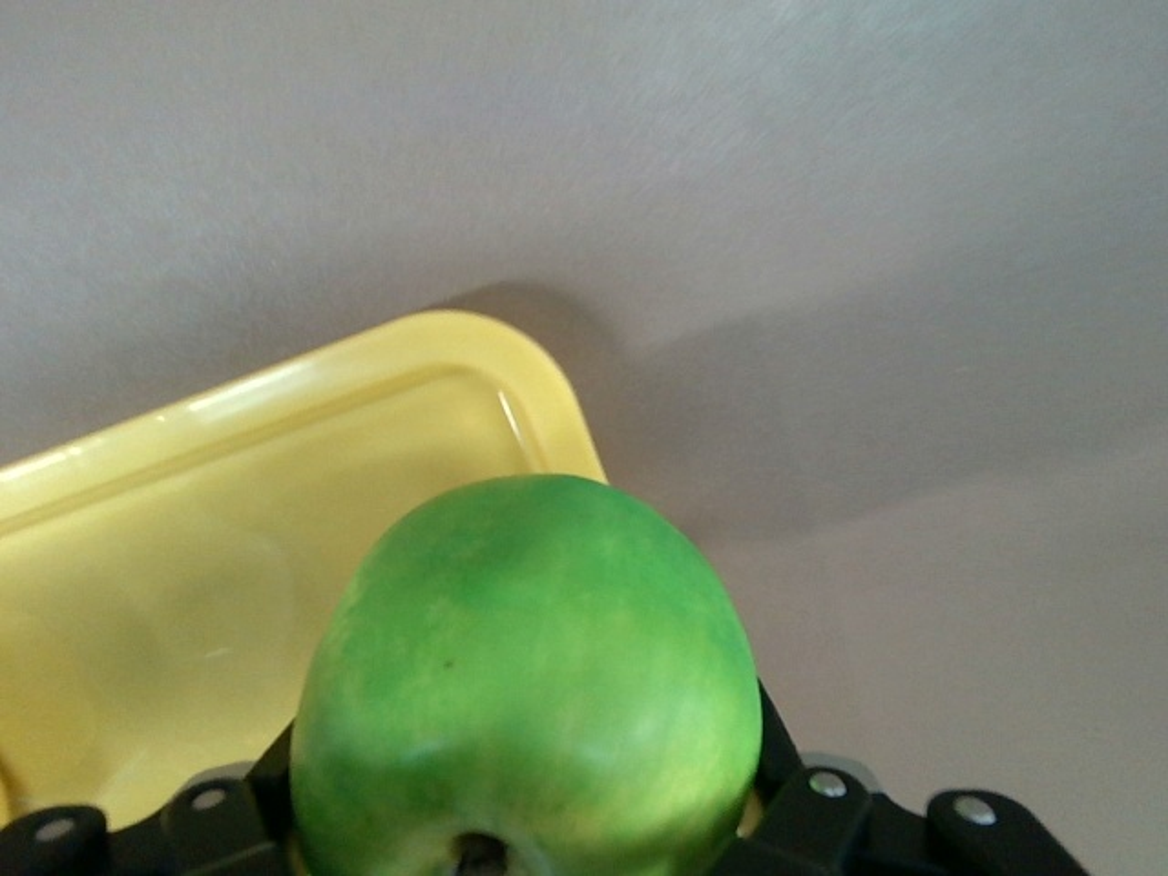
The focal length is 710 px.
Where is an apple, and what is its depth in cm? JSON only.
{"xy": [530, 703], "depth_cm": 9.6}
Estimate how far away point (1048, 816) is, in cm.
29.4
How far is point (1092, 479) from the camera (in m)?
0.239
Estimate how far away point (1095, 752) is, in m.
0.282
